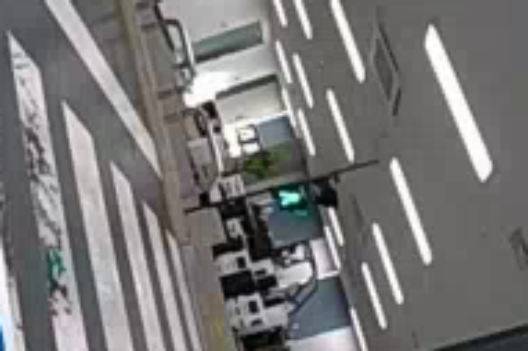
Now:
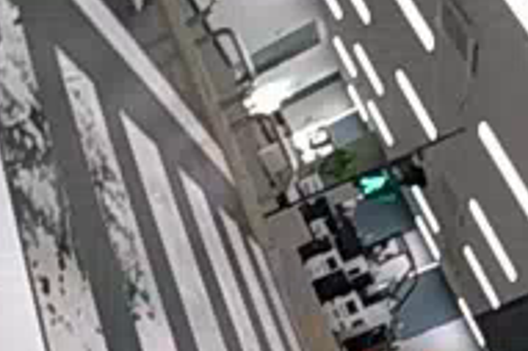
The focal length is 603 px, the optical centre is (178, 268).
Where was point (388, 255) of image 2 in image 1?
[294, 260]
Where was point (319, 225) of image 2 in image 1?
[234, 224]
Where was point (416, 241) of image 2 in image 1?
[321, 249]
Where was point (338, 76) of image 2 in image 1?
[275, 78]
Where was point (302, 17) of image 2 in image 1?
[250, 15]
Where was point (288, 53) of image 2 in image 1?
[231, 48]
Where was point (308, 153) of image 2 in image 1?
[234, 147]
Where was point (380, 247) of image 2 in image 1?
[287, 251]
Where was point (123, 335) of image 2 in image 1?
[40, 331]
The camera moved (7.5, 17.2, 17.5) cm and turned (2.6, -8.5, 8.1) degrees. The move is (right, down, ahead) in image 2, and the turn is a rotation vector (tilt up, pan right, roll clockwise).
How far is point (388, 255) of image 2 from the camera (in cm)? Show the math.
Same point in image 1: (294, 260)
Lens distortion: small
Without the rotation = (294, 260) rotated by (-2.6, 8.5, -8.1) degrees = (389, 264)
Shift in y = 264 - 255 = 9 px, too small to triangulate
Estimated depth ≈ 915.3 cm
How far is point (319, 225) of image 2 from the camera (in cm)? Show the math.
Same point in image 1: (234, 224)
Lens distortion: small
Without the rotation = (234, 224) rotated by (-2.6, 8.5, -8.1) degrees = (321, 237)
Shift in y = 237 - 225 = 12 px
Pixels from centre = 237 - 268 = -31 px
Depth = (focal length · move down - pixels from centre · move ahead) / shift = (603 · 17.2 - (-31) · 17.5) / 12 = (10371.6 - (-542.5)) / 12 = 10914.1 / 12 = 909.5 cm
